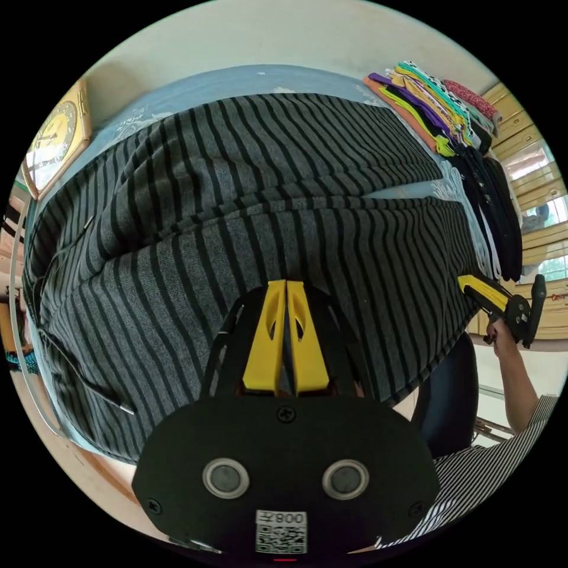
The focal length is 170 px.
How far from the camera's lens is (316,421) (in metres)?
0.04

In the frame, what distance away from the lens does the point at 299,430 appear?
0.141 feet

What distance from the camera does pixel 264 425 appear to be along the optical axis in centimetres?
4.4
